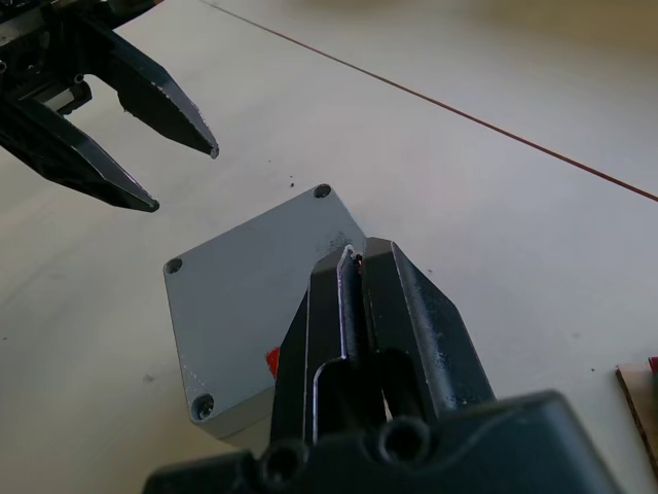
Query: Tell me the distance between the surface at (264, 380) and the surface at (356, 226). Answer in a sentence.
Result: The segment joining the surface at (264, 380) and the surface at (356, 226) has a length of 5.9 centimetres.
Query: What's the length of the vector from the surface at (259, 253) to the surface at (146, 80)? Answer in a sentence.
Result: A straight line from the surface at (259, 253) to the surface at (146, 80) would be 9.1 centimetres long.
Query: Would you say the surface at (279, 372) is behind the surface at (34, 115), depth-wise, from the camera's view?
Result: no
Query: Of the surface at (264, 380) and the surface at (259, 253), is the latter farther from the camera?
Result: yes
